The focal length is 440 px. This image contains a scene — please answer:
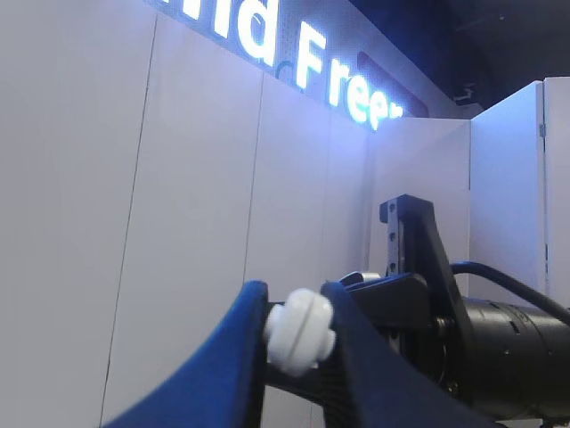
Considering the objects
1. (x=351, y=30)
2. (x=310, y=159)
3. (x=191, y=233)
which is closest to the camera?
(x=191, y=233)

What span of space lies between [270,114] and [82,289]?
2.794 ft

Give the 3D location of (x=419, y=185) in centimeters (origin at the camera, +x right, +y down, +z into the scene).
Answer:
(58.7, -6.4, 194.0)

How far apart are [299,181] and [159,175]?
1.951ft

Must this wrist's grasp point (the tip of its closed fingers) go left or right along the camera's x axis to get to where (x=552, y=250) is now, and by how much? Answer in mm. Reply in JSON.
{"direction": "right", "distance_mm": 877}

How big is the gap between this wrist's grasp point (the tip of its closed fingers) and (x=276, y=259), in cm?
140.7

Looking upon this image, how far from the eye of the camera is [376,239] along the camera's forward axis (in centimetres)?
192.1

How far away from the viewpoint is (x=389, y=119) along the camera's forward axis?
202.4 centimetres

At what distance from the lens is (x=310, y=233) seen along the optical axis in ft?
5.478

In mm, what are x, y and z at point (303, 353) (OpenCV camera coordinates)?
(3, 29, 84)

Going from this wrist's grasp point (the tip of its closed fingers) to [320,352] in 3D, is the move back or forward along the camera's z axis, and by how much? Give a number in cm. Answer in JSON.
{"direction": "back", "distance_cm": 3.2}

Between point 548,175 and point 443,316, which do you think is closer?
point 443,316

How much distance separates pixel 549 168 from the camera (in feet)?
4.963

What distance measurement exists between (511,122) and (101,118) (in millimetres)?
1454

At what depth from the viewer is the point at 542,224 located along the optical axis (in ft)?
4.900

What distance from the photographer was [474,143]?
192.2 cm

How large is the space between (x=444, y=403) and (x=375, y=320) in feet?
0.338

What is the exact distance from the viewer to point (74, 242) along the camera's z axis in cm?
102.0

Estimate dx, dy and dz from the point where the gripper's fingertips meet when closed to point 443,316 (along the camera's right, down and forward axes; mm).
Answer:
(65, 18, 69)

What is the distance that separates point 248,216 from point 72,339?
0.628 m

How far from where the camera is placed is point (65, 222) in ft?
3.312

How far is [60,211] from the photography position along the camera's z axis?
3.292ft

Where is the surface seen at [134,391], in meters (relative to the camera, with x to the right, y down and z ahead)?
(-0.372, 0.473, 1.089)

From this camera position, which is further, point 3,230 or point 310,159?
point 310,159

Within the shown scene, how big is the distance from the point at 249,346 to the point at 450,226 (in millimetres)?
1944

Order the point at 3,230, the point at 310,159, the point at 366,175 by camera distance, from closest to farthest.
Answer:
the point at 3,230, the point at 310,159, the point at 366,175

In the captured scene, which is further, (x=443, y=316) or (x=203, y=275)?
(x=203, y=275)
